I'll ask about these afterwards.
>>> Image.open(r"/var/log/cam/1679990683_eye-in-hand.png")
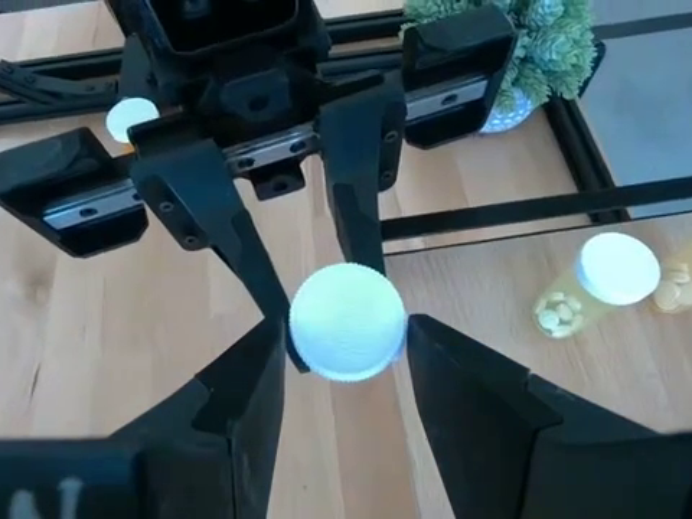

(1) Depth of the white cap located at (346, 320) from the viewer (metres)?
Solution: 0.106
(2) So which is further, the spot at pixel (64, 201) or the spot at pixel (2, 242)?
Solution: spot at pixel (2, 242)
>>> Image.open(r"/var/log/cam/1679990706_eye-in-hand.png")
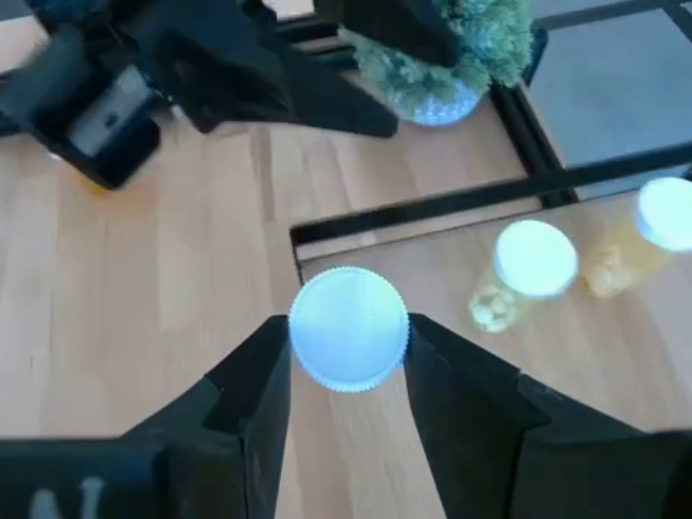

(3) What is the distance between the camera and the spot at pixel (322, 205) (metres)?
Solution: 0.417
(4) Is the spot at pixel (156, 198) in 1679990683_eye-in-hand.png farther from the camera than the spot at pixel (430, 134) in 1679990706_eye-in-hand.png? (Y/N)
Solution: N
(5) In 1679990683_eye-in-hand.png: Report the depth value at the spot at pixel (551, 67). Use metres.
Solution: 0.362
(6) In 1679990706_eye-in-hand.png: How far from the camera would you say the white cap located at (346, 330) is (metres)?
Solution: 0.105
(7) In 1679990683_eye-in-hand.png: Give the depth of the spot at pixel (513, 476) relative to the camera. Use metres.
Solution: 0.066
